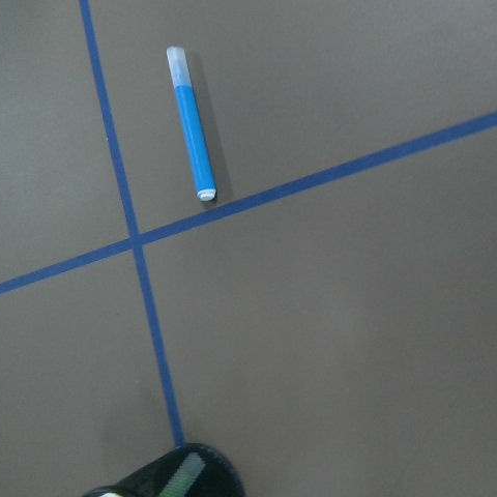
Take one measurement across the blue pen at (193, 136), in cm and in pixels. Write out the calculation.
Physical span ≈ 13.4 cm
Edge pixels: (173, 47), (208, 200)
Span in the image = √((208 - 173)² + (200 - 47)²) = 157 px
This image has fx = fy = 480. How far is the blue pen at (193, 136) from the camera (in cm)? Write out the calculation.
Distance from the camera = focal length × physical span / span in the image = 480 × 13.4 / 157 = 41.0 cm
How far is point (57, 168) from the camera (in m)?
0.445
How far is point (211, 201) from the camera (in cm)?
39.0
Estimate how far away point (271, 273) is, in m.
0.369
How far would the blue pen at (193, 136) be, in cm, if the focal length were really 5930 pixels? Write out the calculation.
Distance from the camera = focal length × physical span / span in the image = 5930 × 13.4 / 157 = 506.1 cm
